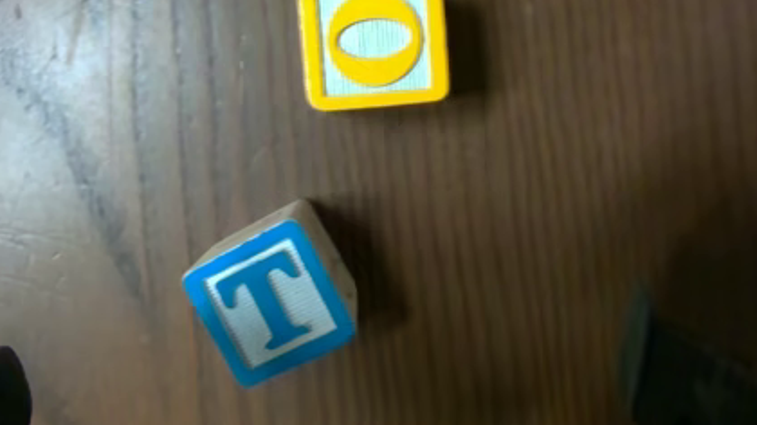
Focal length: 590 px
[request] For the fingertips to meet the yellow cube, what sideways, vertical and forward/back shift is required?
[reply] 1.4 cm to the right, 4.6 cm up and 5.1 cm forward.
